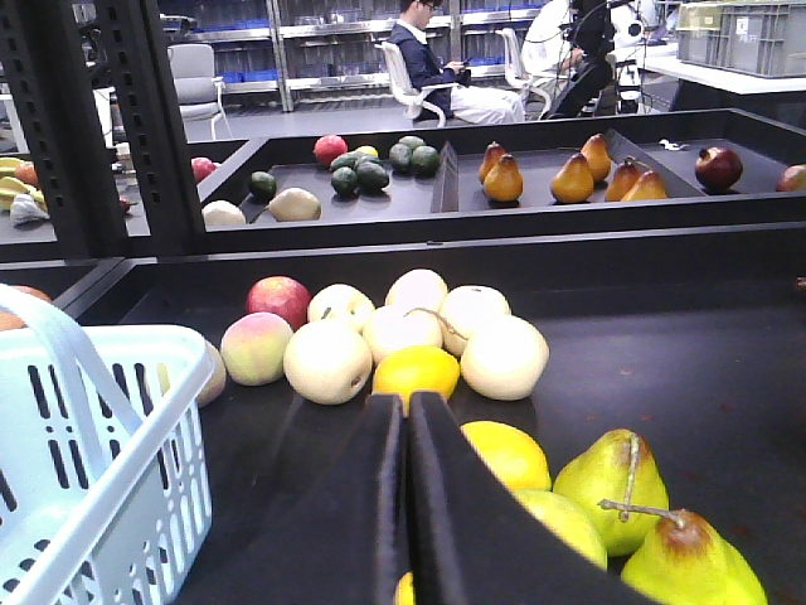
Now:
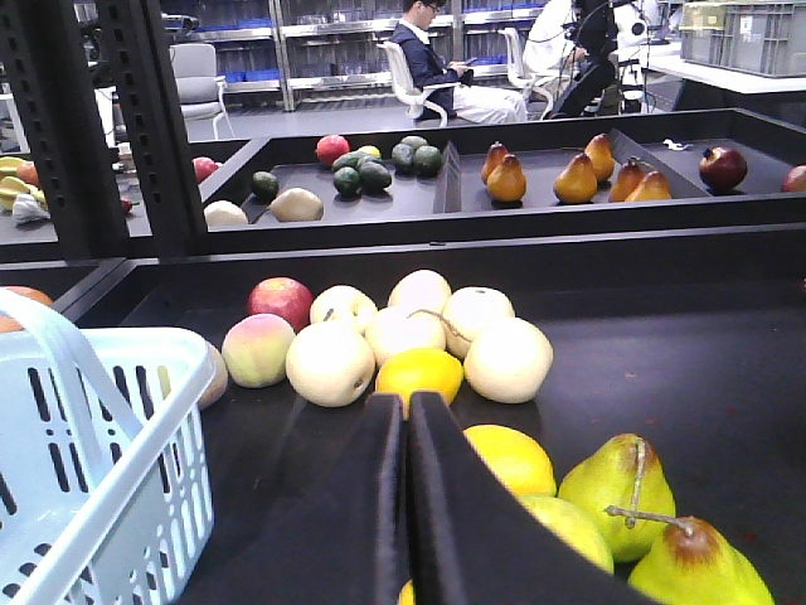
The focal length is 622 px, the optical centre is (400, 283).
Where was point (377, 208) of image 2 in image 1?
[374, 208]
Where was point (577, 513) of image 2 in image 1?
[571, 507]
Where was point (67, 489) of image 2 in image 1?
[66, 486]
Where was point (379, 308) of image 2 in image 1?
[377, 306]
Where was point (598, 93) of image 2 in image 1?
[596, 94]
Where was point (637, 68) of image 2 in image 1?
[634, 69]
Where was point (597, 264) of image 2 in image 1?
[593, 262]
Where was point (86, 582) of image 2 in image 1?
[86, 577]
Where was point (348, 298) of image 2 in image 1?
[345, 296]
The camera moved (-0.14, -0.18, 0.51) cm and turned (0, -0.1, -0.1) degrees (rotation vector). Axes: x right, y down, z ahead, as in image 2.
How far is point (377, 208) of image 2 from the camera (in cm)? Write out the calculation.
Same point in image 1: (374, 208)
Lens distortion: small
With the camera's turn undone = (374, 208) rotated by (0, 0.1, 0.1) degrees = (375, 208)
Disparity in x = 375 - 377 = -2 px, too small to triangulate
Depth by eye ≈ 120.3 cm
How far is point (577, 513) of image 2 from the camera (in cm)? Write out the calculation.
Same point in image 1: (571, 507)
Lens distortion: small
With the camera's turn undone = (571, 507) rotated by (0, 0.1, 0.1) degrees = (572, 507)
Disparity in y = 507 - 513 = -6 px, too small to triangulate
Depth by eye ≈ 38.0 cm
